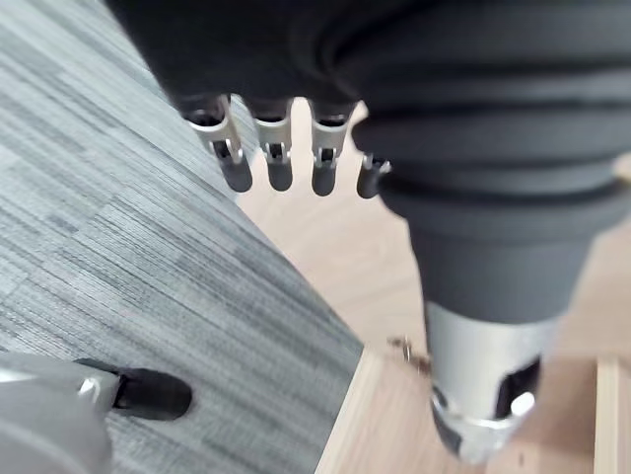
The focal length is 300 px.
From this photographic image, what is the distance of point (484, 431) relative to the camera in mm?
115

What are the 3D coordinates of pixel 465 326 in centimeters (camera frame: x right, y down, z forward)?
(4.0, 2.3, 8.5)

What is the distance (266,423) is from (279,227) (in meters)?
0.365

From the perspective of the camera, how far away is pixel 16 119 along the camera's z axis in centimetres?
51.2

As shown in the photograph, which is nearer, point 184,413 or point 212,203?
point 184,413

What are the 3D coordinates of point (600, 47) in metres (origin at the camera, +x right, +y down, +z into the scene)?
(0.039, -0.028, 0.041)

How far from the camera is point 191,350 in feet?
1.743

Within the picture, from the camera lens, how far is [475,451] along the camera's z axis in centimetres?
12.8

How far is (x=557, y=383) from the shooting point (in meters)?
0.357

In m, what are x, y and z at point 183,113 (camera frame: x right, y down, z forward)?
(-0.046, -0.043, 0.098)

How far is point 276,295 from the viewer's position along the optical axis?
63.1cm

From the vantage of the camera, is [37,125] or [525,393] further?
[37,125]

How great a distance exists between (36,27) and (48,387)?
2.422ft

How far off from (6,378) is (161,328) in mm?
319

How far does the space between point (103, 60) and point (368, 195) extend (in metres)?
0.750

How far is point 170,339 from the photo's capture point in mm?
518

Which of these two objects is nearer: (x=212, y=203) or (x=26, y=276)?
(x=26, y=276)

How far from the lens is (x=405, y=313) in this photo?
0.464 m

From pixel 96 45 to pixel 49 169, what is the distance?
0.996ft

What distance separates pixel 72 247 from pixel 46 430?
408 millimetres

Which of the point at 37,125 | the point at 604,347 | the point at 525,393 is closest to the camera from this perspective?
the point at 525,393

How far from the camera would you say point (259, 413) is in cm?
55.3

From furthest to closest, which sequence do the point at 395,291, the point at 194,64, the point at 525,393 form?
the point at 395,291 → the point at 525,393 → the point at 194,64
